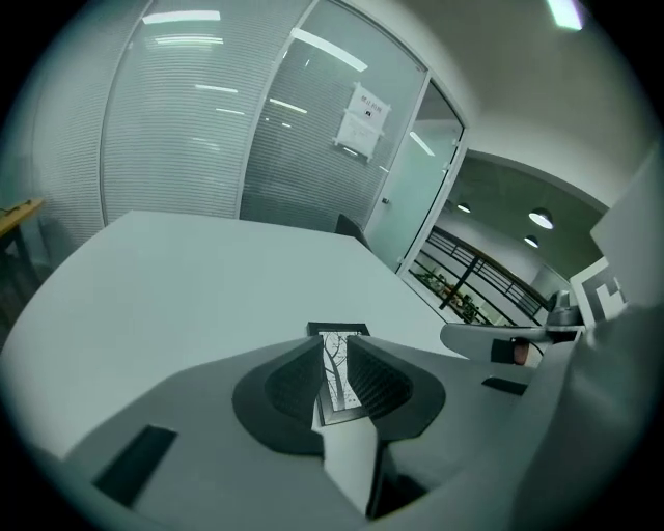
**When you look at this photo, can you tell me which of the two, pixel (358,267) or pixel (350,117), is positioned farther away from the camera that took it?**
Pixel (350,117)

**In this photo, does pixel (443,145) lie less than 28 inches from the point the shot was taken from?**
No

**Of pixel (243,213) and pixel (370,211), which lies nearer to the camera?**
Pixel (243,213)

**Report the depth value at pixel (240,327). Use inches.**
9 inches

**what depth is pixel (280,218) at
Use inches.**
45 inches

**Quick check: how far is pixel (240,327) from pixel (243,213)? Use inches.**
40 inches

